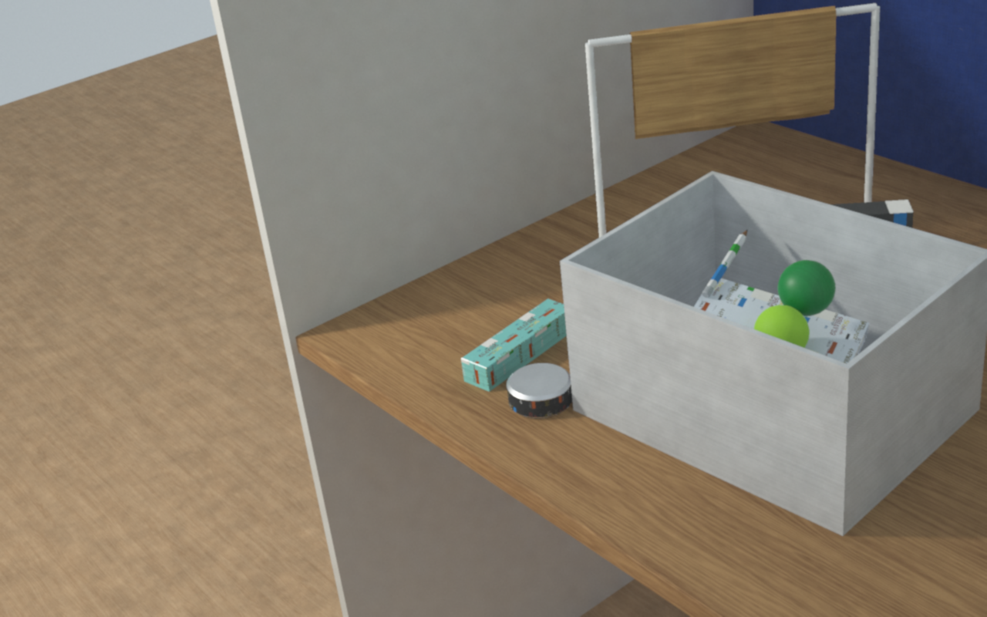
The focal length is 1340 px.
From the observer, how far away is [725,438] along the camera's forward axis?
1545 mm

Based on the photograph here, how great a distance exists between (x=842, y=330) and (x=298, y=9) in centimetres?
81.9

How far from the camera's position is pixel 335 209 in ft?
6.36

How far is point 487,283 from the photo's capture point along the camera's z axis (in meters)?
2.04

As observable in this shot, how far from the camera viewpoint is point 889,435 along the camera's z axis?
1.48 metres

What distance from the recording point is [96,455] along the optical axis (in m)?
3.32

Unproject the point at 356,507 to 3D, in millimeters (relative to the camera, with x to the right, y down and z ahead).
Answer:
(-221, 320, 2165)

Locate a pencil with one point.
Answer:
(724,264)

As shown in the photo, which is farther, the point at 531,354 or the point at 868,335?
the point at 531,354

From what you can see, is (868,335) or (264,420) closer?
(868,335)

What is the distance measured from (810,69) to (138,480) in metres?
2.02

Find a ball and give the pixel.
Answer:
[806,287]

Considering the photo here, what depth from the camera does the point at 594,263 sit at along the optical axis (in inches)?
65.44

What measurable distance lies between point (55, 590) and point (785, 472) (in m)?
1.93

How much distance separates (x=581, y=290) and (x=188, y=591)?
1.56m

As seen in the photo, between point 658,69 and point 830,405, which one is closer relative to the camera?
point 830,405

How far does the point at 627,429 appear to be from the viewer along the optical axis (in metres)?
1.67

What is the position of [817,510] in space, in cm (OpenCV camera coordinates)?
(35.9, 22.3, 148.6)

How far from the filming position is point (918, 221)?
81.54 inches
